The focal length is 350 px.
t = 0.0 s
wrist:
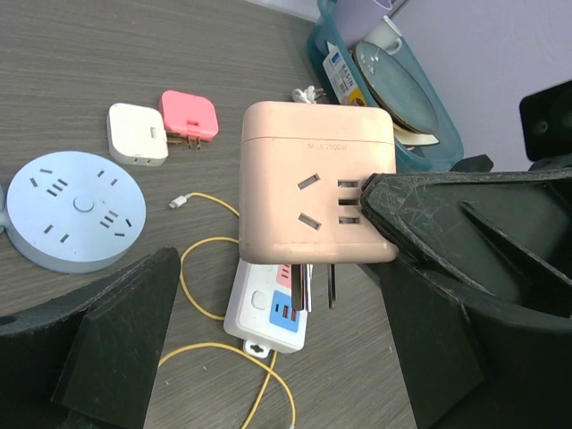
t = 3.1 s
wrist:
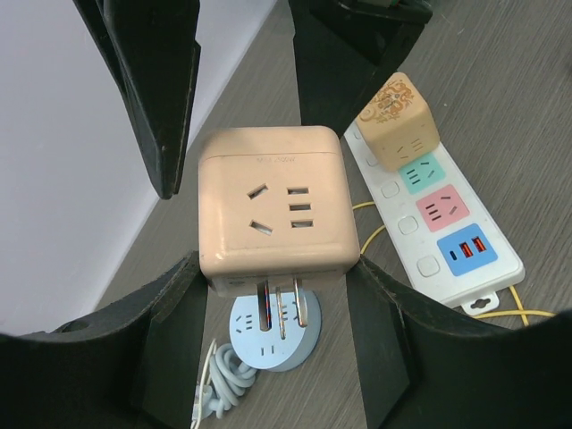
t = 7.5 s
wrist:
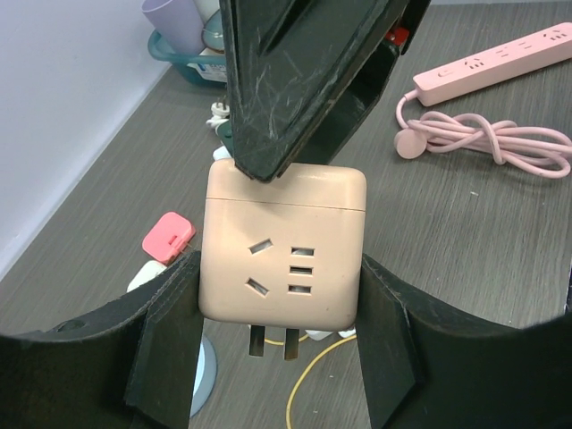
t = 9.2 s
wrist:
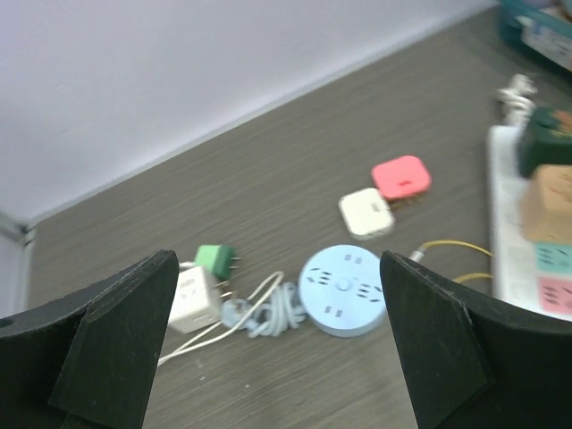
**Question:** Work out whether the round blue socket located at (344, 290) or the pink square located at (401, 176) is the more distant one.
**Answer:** the pink square

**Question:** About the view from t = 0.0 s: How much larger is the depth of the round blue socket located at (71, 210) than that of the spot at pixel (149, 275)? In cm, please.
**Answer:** about 15.9 centimetres

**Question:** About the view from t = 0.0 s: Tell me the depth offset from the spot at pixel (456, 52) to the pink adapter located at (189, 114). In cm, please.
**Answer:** about -31.2 centimetres

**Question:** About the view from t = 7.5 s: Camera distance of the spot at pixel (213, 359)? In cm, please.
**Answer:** about 37.1 centimetres

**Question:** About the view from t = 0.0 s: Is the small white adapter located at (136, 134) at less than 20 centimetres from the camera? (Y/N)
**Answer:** N

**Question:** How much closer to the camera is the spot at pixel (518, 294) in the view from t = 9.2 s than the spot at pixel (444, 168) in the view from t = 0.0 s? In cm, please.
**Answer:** 26.4 centimetres

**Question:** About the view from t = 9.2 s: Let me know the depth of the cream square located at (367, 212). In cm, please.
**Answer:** about 44.5 centimetres

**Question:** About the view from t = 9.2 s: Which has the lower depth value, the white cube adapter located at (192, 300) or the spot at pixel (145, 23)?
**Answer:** the white cube adapter located at (192, 300)

